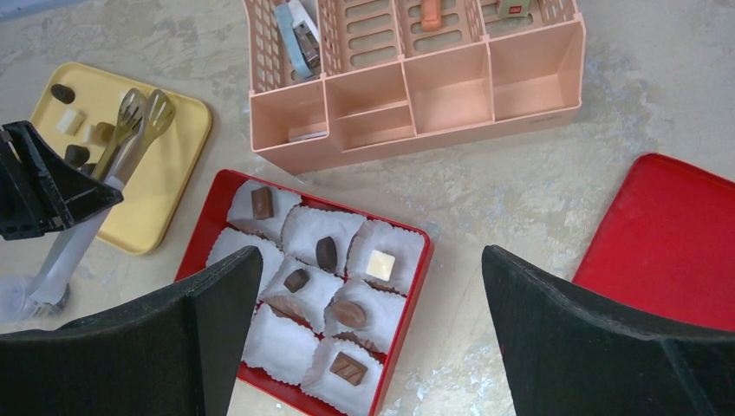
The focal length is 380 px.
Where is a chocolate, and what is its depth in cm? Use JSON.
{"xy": [347, 367], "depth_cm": 39.1}
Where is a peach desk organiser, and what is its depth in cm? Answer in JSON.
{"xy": [458, 100], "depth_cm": 41.1}
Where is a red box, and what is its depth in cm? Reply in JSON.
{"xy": [228, 179], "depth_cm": 43.0}
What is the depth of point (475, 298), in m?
0.390
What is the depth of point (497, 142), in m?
0.414
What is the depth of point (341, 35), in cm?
47.6
